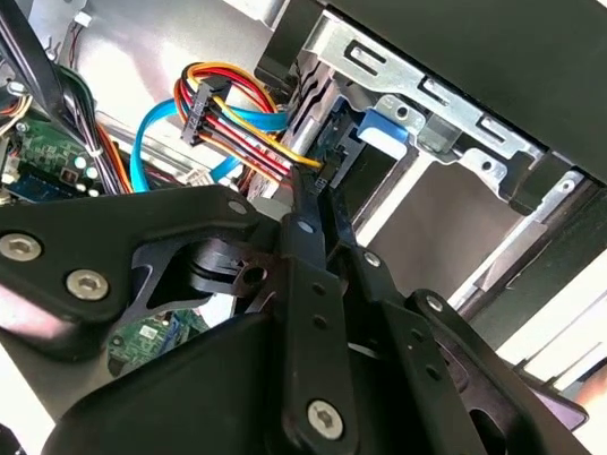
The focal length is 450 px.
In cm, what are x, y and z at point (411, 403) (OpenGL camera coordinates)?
(1.9, -3.0, -7.7)

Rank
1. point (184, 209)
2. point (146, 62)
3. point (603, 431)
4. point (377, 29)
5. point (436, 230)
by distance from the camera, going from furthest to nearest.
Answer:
1. point (603, 431)
2. point (146, 62)
3. point (436, 230)
4. point (377, 29)
5. point (184, 209)

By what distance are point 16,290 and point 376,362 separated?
67 millimetres

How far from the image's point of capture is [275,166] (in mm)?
162

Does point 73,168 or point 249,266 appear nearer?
point 249,266

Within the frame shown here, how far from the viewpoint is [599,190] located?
146 mm

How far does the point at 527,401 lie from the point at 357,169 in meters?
0.092

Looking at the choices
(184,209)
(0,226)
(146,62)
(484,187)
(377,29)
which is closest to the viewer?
(0,226)

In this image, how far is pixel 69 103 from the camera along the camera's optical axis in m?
0.220

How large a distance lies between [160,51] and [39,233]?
0.804ft

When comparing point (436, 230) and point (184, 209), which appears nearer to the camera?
point (184, 209)

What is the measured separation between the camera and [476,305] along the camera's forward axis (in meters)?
0.168

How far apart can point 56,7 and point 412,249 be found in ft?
0.743

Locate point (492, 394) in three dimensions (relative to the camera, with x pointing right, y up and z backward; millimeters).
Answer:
(41, -36, -98)

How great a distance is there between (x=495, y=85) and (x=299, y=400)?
10.6cm

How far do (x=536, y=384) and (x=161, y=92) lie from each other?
0.418m

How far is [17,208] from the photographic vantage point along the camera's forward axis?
0.074 meters

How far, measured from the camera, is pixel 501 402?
0.096 m

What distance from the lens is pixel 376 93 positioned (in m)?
0.145

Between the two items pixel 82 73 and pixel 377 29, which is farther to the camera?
pixel 82 73

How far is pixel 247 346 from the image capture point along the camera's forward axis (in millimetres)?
81

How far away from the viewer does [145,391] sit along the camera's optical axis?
64mm

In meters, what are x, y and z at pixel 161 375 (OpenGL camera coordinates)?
(-0.022, -0.023, -0.067)
